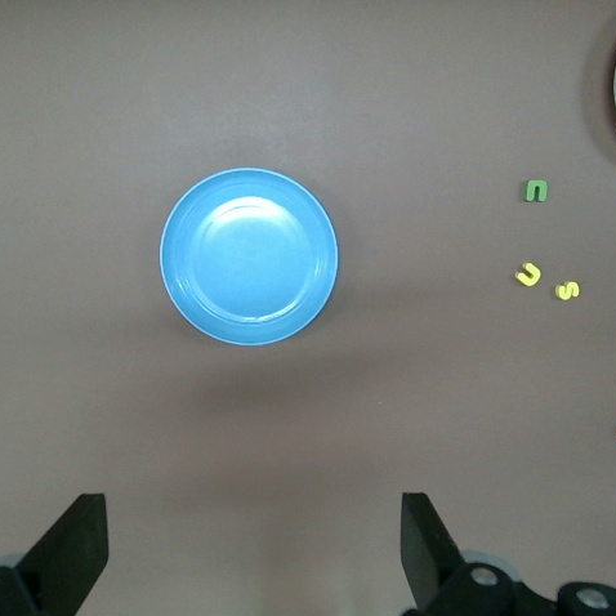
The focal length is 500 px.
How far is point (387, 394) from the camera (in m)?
0.623
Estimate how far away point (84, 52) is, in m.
0.528
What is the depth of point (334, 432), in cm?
63.1
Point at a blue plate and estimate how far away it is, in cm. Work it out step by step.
Location: (248, 245)
Opposite edges: (160, 257), (336, 257)
Apparent size = 336 − 160 = 176 px
True size ≈ 19.7 cm
Depth = focal length × true size ÷ apparent size = 500 × 19.7 ÷ 176 = 56.0 cm
